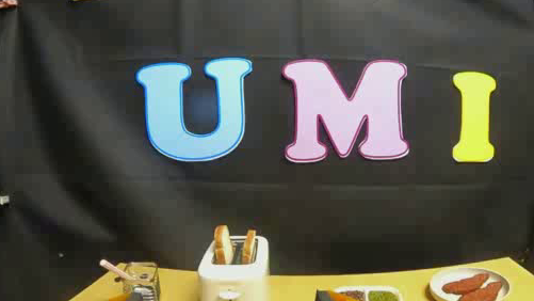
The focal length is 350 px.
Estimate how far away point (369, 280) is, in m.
0.779
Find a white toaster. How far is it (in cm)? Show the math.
Location: (235, 292)
Edges: (199, 286), (267, 286)
Size in the image = 267 - 199 = 68 px
Real size ≈ 11.3 cm
Distance = focal length × real size / size in the image = 350 × 11.3 / 68 = 58.2 cm
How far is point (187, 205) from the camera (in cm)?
92.0
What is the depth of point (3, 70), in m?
0.899
